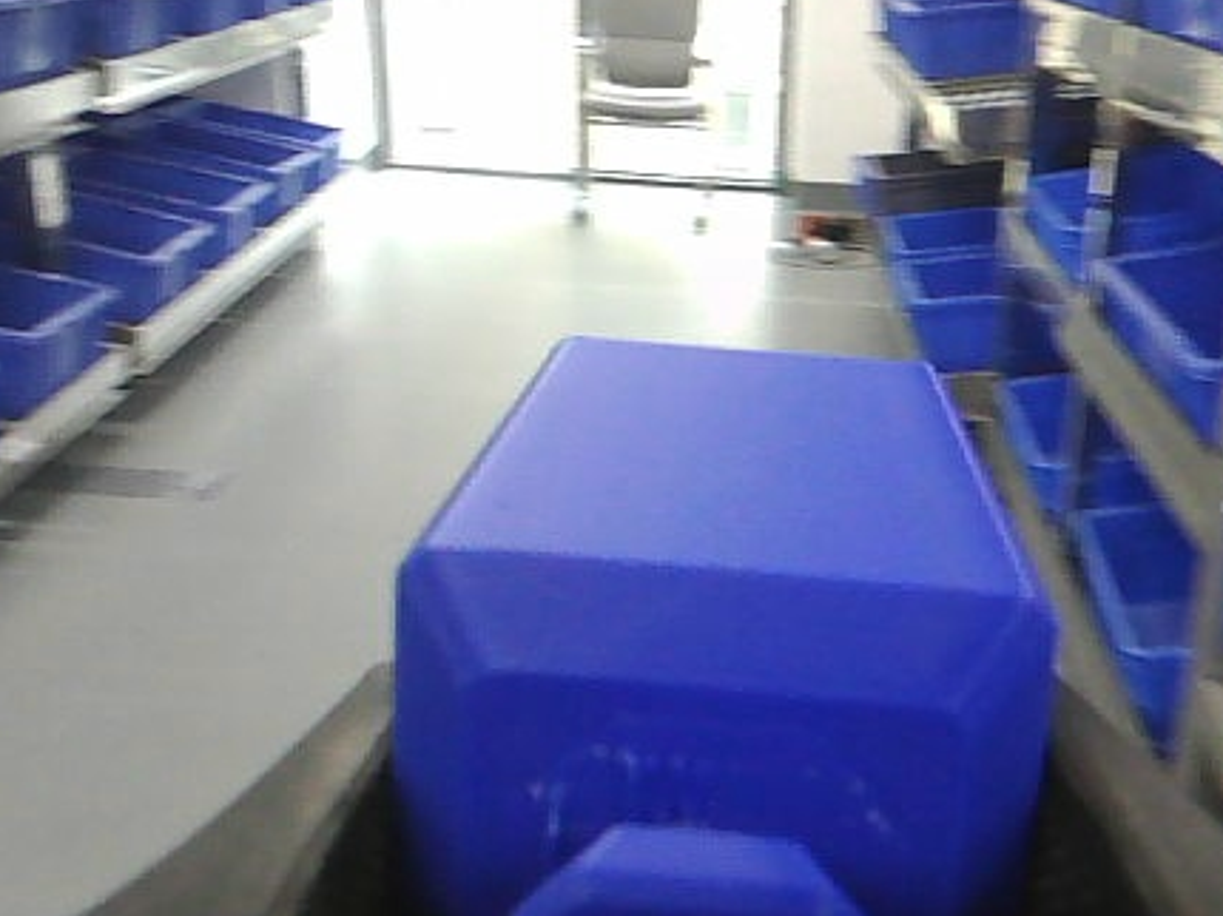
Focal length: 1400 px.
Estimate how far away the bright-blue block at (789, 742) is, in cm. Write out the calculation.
Physical size ≈ 4.6 cm
Edge pixels: (393, 742), (1045, 742)
Apparent size = 1045 - 393 = 652 px
Distance from the camera = focal length × physical size / apparent size = 1400 × 4.6 / 652 = 9.9 cm
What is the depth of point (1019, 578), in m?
0.10
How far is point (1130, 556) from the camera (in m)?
2.11
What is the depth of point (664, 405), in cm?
14.0
